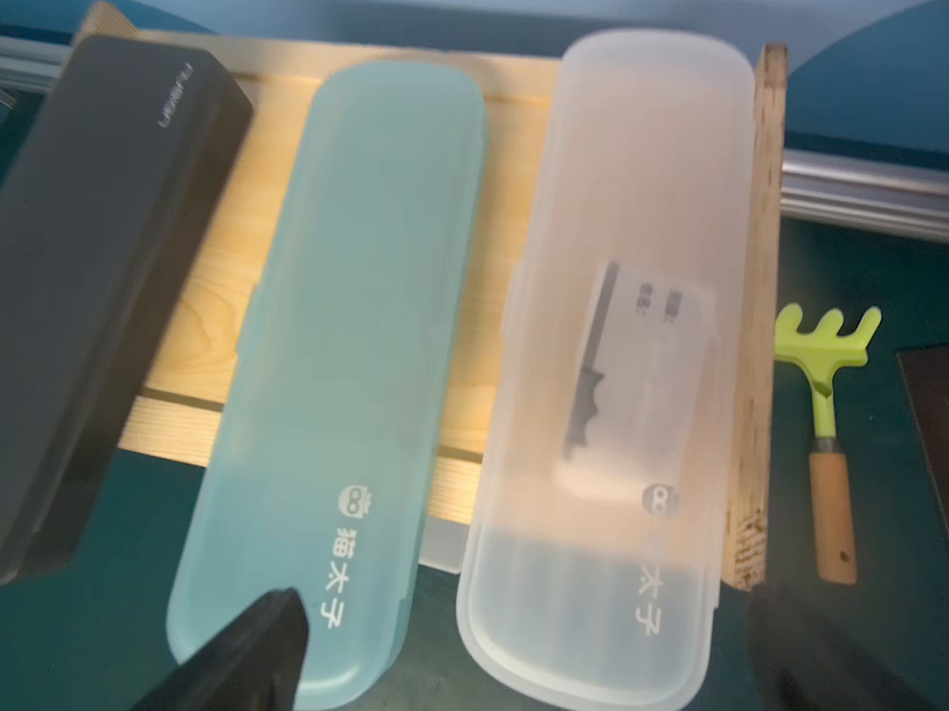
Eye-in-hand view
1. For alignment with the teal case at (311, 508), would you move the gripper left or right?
left
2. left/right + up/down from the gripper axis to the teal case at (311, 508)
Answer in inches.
left by 2.7 in / down by 1.0 in
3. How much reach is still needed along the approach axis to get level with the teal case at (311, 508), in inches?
2.2 in
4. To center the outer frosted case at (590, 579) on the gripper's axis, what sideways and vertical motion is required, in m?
right by 0.022 m / down by 0.033 m
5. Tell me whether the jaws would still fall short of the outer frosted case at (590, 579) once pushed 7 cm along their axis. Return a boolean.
false
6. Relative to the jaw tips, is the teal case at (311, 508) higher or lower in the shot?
higher
